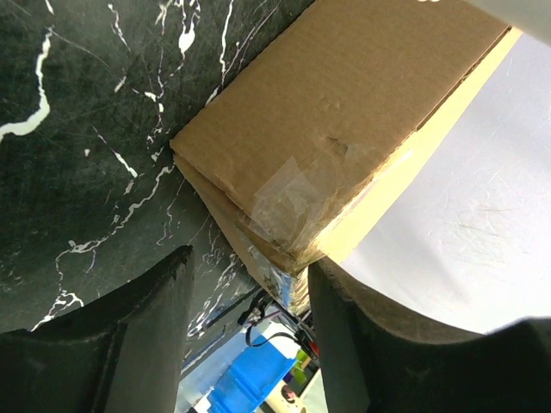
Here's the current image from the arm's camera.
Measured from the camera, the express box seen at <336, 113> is 4.9 inches away.
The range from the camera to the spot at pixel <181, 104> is 4.8 inches.
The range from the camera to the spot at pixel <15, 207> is 3.8 inches.
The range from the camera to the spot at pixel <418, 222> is 30.1 inches.
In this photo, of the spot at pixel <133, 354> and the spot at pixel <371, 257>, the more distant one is the spot at pixel <371, 257>.
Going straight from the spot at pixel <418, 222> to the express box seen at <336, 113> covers 27.5 inches.
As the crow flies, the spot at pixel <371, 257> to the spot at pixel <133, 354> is 31.9 inches.
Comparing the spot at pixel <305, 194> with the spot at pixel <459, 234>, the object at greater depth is the spot at pixel <459, 234>.
